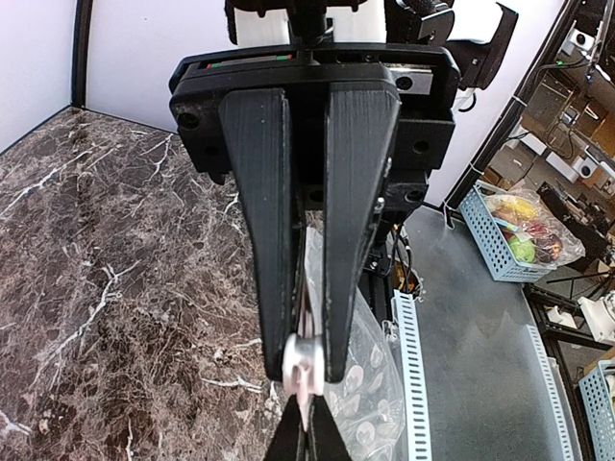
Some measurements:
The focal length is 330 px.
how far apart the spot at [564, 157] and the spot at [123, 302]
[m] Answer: ~0.921 m
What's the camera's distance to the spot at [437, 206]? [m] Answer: ~0.821 m
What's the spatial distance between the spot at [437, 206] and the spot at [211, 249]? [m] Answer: ~0.609 m
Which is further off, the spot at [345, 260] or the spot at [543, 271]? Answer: the spot at [543, 271]
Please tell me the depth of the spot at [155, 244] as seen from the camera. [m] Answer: ~0.450 m
